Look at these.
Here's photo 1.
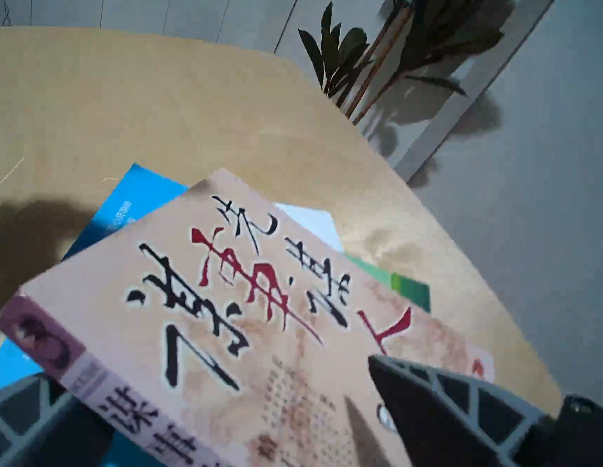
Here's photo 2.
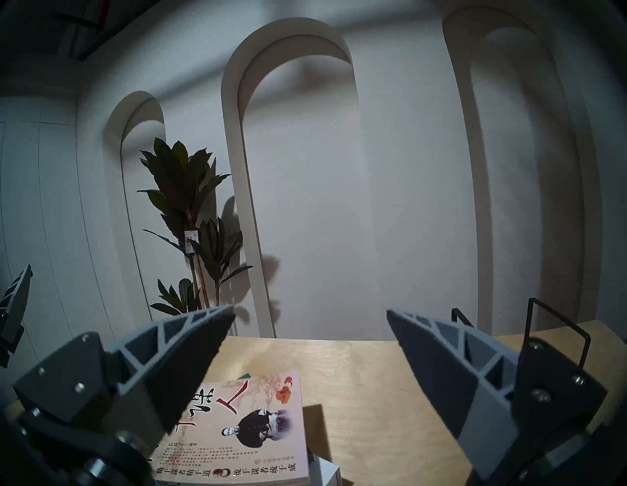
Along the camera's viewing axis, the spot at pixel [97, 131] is 170.5 centimetres out.
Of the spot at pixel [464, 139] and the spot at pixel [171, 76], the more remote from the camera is the spot at pixel [171, 76].
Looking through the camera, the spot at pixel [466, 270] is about 115.1 centimetres away.
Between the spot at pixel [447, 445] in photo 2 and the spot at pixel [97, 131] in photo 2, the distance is 276.4 centimetres.
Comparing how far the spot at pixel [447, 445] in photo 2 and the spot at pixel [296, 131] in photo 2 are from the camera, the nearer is the spot at pixel [447, 445] in photo 2.
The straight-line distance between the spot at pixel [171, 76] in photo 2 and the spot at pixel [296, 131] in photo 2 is 97.9 centimetres.
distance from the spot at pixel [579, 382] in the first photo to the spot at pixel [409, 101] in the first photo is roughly 121.0 centimetres
